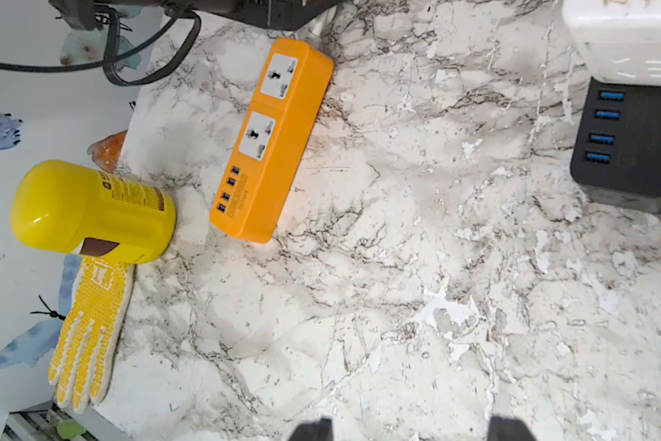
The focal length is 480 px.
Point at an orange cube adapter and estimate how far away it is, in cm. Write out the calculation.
Location: (270, 144)
Opposite edges: (241, 129), (303, 152)
Apparent size = sqrt((303 - 241)^2 + (152 - 129)^2) = 66 px
Actual size: about 5.3 cm
Distance from the camera = focal length * actual size / apparent size = 480 * 5.3 / 66 = 38.5 cm
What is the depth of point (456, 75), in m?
0.343
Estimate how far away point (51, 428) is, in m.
0.542
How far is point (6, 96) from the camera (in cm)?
55.2
